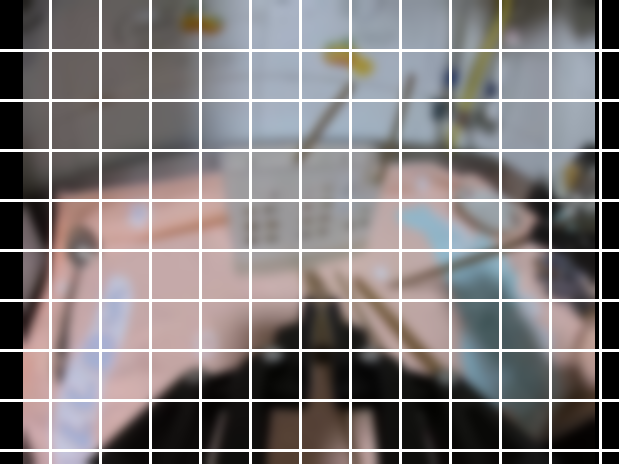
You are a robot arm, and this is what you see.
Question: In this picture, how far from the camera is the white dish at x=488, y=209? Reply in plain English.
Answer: Maybe 500 millimetres.

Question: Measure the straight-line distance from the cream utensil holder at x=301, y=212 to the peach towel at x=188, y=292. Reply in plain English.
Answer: That's roughly 165 millimetres.

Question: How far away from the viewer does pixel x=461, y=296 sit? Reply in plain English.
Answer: The depth is 295 millimetres.

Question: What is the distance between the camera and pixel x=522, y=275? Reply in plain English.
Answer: Its depth is about 327 millimetres.

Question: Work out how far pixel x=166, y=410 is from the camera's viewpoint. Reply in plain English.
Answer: Maybe 46 millimetres.

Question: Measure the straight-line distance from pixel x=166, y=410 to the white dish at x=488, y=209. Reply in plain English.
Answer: About 665 millimetres, straight-line.

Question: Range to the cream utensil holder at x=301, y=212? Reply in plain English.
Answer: Around 274 millimetres.

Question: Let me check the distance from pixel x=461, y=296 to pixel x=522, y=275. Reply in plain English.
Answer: 176 millimetres or so.

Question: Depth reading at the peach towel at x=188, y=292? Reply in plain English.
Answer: The depth is 273 millimetres.

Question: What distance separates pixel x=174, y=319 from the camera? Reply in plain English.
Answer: I'd say 239 millimetres.

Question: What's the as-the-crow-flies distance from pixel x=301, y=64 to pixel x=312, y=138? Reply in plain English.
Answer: About 213 millimetres.

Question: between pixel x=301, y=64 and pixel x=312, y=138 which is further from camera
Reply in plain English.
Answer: Pixel x=301, y=64 lies farther out.

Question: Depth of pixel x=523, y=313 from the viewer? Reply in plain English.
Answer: Roughly 263 millimetres.

